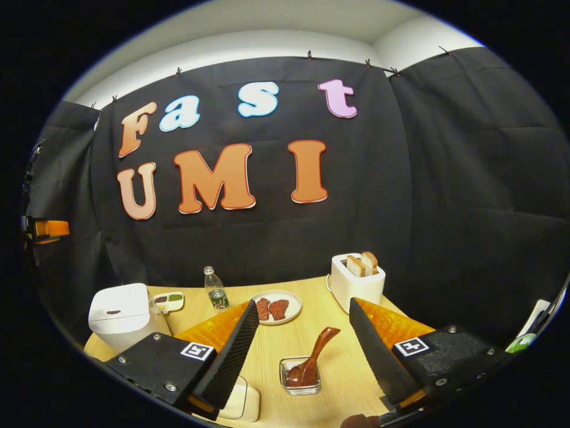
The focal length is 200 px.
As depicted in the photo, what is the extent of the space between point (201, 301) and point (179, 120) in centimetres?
94.3

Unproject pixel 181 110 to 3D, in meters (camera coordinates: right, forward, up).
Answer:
(-0.525, 0.705, 0.580)

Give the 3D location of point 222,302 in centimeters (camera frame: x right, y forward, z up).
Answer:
(-21.2, 53.5, -32.7)

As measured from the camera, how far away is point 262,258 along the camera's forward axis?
841 millimetres

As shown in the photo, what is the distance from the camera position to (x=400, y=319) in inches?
3.41

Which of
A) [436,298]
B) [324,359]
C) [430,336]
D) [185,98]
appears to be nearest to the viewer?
[430,336]

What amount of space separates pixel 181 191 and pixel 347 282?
2.585ft

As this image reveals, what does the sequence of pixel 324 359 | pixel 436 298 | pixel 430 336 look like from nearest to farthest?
pixel 430 336 → pixel 324 359 → pixel 436 298

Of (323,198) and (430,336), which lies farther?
(323,198)

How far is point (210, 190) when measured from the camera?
2.546ft

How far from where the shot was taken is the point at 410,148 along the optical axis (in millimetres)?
755

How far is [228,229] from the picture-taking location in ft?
2.661

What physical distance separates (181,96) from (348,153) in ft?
3.016

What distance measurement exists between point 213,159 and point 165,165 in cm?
25.7

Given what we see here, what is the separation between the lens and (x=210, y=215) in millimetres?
797

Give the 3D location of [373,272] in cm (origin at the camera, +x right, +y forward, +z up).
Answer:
(25.0, 47.5, -19.0)

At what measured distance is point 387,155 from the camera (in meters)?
0.796

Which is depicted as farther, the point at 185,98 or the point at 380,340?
the point at 185,98

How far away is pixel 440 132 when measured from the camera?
0.555 meters

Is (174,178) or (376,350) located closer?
(376,350)

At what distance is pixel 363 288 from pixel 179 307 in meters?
0.684

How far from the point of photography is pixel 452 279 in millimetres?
517

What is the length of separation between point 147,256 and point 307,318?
0.877m
